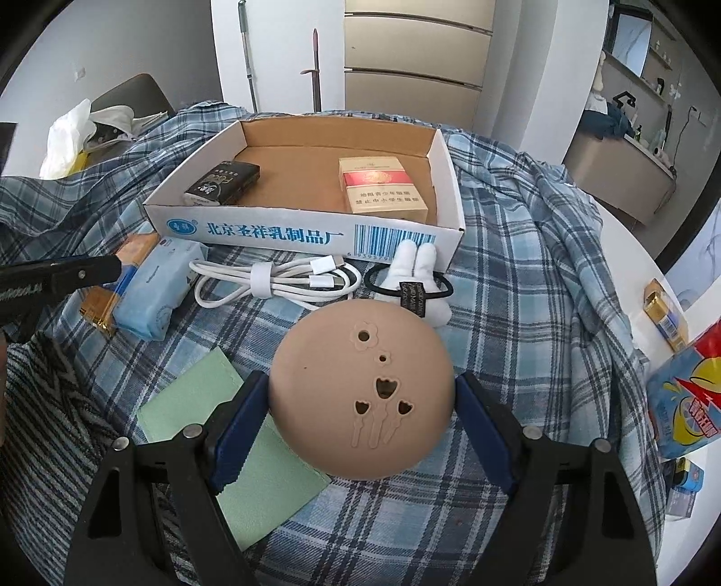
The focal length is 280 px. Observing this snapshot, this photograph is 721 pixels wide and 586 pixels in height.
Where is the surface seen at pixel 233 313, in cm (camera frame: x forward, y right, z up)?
(16.4, -8.1, -0.8)

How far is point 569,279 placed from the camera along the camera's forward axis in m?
0.17

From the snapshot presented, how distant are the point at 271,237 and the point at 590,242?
0.827 ft

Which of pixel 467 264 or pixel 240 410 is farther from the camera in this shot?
pixel 467 264

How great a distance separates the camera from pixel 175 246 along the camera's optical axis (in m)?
0.16

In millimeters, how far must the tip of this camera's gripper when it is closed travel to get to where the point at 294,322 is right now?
58

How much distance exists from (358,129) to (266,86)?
5.147 feet

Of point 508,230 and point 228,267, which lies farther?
point 508,230

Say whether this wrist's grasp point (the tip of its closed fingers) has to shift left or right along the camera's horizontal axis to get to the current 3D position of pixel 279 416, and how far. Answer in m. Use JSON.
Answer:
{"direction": "left", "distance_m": 0.033}

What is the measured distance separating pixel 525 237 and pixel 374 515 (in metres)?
0.23

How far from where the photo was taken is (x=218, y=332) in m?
0.16

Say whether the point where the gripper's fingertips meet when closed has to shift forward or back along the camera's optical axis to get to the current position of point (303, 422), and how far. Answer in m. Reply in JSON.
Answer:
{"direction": "back", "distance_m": 0.031}

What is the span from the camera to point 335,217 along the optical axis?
6.16 inches

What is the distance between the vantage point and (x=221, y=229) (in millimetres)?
176

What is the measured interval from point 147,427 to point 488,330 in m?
0.22

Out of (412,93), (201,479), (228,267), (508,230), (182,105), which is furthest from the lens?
(182,105)

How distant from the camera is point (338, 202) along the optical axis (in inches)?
9.00

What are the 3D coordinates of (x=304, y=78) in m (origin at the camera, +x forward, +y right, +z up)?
(1.184, -0.314, 1.271)

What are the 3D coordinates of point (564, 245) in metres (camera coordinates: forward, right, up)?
(0.183, 0.172, 0.047)

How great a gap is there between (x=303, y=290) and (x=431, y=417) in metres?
0.10

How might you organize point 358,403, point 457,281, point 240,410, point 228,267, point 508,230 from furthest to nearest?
point 508,230, point 457,281, point 228,267, point 358,403, point 240,410

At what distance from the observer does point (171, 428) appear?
0.366 ft

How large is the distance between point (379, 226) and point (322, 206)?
86mm

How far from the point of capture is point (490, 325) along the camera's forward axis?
0.547 feet

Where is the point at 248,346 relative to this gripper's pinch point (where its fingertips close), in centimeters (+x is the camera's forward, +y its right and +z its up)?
(2.3, -6.7, 1.0)

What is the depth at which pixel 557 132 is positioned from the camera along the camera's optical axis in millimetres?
813
